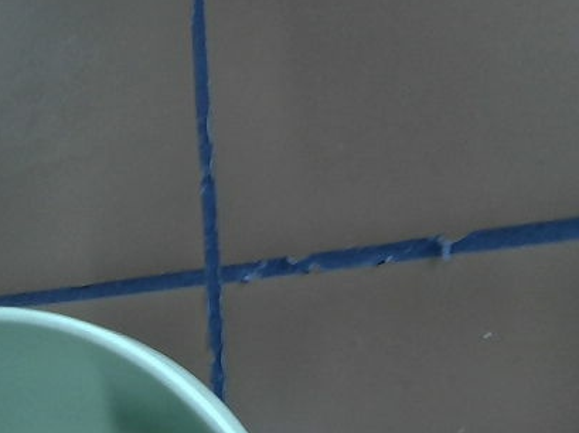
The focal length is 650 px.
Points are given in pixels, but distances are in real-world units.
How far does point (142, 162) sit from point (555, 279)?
0.796 ft

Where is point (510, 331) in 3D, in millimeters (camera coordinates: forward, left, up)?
(293, -96, -51)

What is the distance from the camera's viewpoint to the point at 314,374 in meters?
0.329

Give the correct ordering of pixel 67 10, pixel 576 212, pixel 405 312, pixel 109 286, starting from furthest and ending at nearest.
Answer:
pixel 67 10 → pixel 109 286 → pixel 405 312 → pixel 576 212

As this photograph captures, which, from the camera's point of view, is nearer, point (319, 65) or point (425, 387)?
point (425, 387)

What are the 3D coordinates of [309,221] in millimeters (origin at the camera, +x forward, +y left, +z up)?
(345, -10, -3)

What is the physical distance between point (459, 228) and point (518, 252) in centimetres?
2.8

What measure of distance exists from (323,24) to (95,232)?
189mm

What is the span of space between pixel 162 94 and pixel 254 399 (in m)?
0.194

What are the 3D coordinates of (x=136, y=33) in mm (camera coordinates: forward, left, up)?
(423, 99, 119)

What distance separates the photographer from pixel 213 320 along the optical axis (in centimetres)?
36.1

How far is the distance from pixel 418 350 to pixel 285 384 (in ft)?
0.235

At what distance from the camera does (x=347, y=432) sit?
0.317 m

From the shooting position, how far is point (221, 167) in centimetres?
37.5

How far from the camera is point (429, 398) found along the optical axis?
30.3 cm

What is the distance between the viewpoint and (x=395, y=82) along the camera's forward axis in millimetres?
336

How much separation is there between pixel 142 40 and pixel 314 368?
0.236 m

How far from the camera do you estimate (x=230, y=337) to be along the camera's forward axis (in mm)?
354

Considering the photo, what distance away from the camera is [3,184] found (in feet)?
1.502

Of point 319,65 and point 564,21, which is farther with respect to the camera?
point 319,65

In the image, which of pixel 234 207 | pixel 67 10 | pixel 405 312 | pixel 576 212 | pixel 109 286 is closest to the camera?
pixel 576 212

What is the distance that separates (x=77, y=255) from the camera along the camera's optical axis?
1.360 ft

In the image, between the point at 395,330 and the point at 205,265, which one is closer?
the point at 395,330
